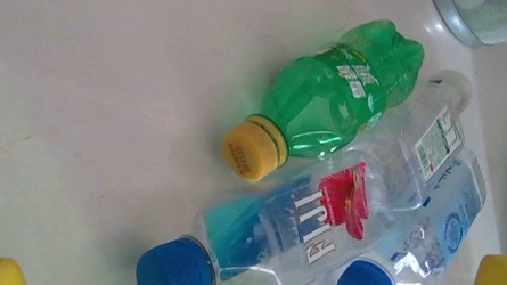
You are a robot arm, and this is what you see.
Input: I'm curious how wide the green bottle located at x=322, y=97 is. Use centimeters.
Output: 5.5
Input: Judging by the image, how wide do you think the yellow cap located at x=254, y=147 is, in centimeters?
Output: 3.2
